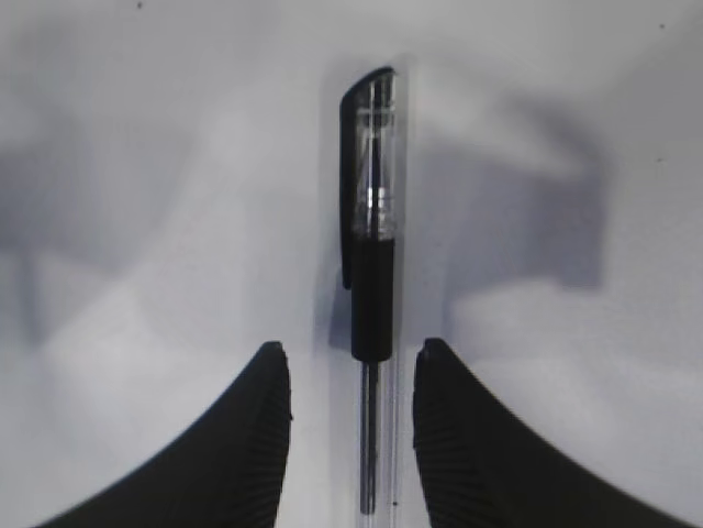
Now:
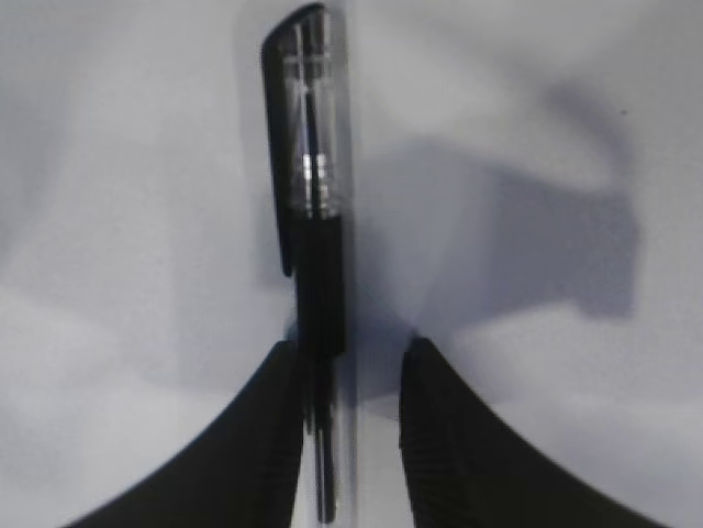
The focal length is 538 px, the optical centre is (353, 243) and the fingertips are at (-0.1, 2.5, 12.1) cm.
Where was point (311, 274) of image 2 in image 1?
[365, 288]
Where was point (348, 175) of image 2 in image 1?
[402, 202]
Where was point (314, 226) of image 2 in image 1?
[372, 246]
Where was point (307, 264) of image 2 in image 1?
[362, 279]
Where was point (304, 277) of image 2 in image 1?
[359, 291]
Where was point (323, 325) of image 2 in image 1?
[374, 330]
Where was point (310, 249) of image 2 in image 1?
[367, 265]
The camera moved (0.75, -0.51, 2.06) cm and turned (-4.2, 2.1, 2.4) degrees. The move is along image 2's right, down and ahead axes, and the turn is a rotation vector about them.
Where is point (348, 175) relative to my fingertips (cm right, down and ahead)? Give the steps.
Match in image 1: (402, 202)
Lens distortion: small
Corrected for the turn = (402, 202) rotated by (4.2, -2.1, -2.4) degrees = (380, 161)
Disparity in x = 380 - 348 = 32 px
Pixels from centre = 380 - 353 = 27 px
Depth = (focal length * move right - pixels from centre * move ahead) / disparity = (538 * 0.75 - 27 * 2.06) / 32 = (403.5 - 55.62) / 32 = 347.88 / 32 = 10.9 cm
Right of the camera = (x - centre x) * depth / focal length = (348 - 353) * 10.9 / 538 = -0.1 cm
Down from the camera = (y - centre y) * depth / focal length = (175 - 243) * 10.9 / 538 = -1.4 cm
Offset = (right, down, depth) - fingertips = (-0.1, -1.4, 10.9) - (-0.1, 2.5, 12.1) = (0.0, -3.9, -1.2) cm
Is that point where the fingertips would close? no
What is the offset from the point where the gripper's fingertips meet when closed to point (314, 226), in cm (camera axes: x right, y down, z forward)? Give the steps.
Match in image 1: (372, 246)
Lens distortion: small
Corrected for the turn = (372, 246) rotated by (4.2, -2.1, -2.4) degrees = (352, 206)
Disparity in x = 352 - 314 = 38 px
Pixels from centre = 352 - 353 = -1 px
Depth = (focal length * move right - pixels from centre * move ahead) / disparity = (538 * 0.75 - (-1) * 2.06) / 38 = (403.5 - (-2.06)) / 38 = 405.56 / 38 = 10.7 cm
Right of the camera = (x - centre x) * depth / focal length = (314 - 353) * 10.7 / 538 = -0.8 cm
Down from the camera = (y - centre y) * depth / focal length = (226 - 243) * 10.7 / 538 = -0.3 cm
Offset = (right, down, depth) - fingertips = (-0.8, -0.3, 10.7) - (-0.1, 2.5, 12.1) = (-0.7, -2.8, -1.4) cm
Is that point where the fingertips would close? no
